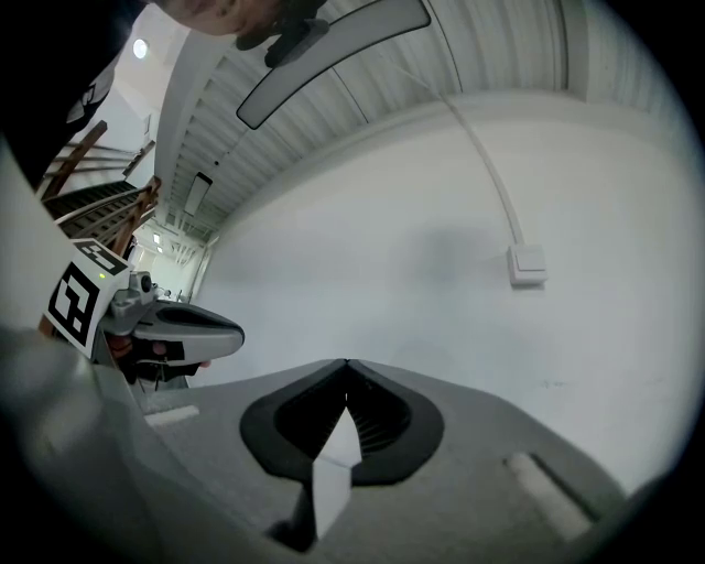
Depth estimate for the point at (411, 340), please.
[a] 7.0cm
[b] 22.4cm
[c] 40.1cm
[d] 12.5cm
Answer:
c
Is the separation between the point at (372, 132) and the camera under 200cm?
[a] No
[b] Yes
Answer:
b
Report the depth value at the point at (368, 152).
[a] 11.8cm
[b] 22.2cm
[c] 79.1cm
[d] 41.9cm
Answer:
c
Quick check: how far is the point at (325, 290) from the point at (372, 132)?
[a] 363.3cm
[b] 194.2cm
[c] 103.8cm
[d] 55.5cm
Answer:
c
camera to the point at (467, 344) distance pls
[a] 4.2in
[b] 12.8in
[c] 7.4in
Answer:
b
